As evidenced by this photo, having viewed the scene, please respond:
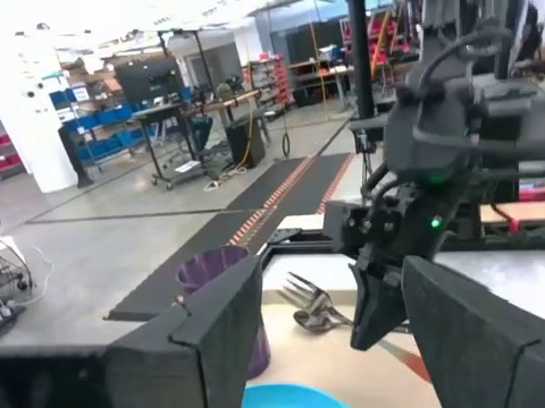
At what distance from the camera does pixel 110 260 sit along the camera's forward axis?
3049 mm

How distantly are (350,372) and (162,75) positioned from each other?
4.394m

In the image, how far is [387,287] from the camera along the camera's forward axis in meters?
0.340

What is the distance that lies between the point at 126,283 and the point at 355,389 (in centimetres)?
245.1

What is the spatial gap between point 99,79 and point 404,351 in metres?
6.127

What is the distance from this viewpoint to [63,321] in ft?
7.766

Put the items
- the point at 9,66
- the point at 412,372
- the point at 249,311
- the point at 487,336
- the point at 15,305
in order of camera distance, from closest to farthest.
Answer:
the point at 487,336, the point at 249,311, the point at 412,372, the point at 15,305, the point at 9,66

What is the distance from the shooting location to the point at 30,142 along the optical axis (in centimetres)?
529.1

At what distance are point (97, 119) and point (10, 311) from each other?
3649mm

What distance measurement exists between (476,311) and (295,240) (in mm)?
751

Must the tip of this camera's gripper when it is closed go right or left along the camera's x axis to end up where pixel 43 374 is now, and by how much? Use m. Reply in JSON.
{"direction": "left", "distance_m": 0.040}

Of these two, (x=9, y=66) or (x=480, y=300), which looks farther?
(x=9, y=66)

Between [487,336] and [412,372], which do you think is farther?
[412,372]

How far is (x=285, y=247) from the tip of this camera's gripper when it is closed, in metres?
0.671

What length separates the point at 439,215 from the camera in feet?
1.025

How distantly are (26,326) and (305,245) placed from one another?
95.19 inches

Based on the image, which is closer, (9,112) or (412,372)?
(412,372)

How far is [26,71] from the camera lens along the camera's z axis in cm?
515.2

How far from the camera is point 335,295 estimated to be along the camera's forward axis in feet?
1.998

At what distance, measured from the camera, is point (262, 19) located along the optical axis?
17.611ft

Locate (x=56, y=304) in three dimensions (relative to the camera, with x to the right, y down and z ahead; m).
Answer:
(-1.467, 0.685, 2.592)

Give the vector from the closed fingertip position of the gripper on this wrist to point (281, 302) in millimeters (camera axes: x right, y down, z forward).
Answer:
(-2, 152, 535)

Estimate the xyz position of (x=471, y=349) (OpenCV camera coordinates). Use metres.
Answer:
(0.038, 0.028, 0.067)

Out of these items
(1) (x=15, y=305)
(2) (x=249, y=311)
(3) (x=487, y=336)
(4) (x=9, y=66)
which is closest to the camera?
(3) (x=487, y=336)

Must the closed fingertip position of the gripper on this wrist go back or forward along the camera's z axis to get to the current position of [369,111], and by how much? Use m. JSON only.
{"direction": "forward", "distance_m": 0.943}

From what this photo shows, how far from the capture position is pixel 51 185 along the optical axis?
18.095 feet

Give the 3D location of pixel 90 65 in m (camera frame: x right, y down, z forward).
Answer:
(-2.632, -2.019, 5.524)
